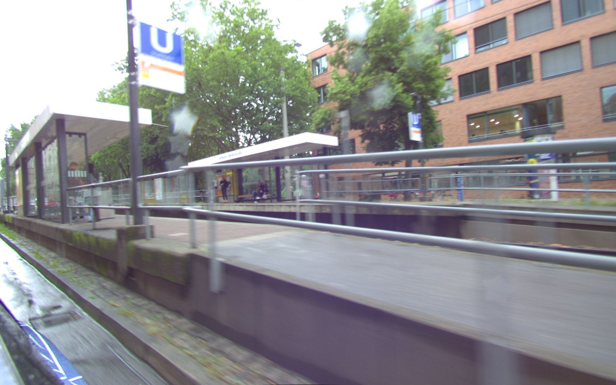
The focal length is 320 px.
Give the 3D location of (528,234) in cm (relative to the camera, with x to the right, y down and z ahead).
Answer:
(616, 114, 876)

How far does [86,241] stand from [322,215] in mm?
9623

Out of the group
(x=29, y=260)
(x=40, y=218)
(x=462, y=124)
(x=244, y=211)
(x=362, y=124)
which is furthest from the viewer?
(x=462, y=124)

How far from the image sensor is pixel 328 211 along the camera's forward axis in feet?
42.8

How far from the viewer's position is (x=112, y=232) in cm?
517

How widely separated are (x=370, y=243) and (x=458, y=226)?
10.8 feet

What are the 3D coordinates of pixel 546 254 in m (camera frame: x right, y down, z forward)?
(5.63, 1.42, 7.42)

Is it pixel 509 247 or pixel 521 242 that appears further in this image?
pixel 521 242

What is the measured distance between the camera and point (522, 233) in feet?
29.0

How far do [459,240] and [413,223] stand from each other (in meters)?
2.41

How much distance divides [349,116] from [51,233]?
8012 mm

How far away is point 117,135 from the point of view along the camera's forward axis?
10.5 metres

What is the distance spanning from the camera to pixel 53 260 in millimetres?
6723

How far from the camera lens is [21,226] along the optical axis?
42.0ft

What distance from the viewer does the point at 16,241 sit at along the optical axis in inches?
423

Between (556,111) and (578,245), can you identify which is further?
(556,111)

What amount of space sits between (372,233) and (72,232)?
30.4 ft

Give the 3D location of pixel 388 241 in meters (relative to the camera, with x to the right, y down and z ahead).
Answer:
(2.71, 1.55, 10.23)

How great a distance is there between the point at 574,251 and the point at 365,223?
6522 millimetres

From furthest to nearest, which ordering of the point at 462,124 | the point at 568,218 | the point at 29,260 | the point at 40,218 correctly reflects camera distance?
the point at 462,124, the point at 40,218, the point at 568,218, the point at 29,260

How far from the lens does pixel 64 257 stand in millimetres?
7314

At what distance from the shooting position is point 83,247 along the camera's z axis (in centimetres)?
595

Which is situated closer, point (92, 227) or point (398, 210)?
point (92, 227)
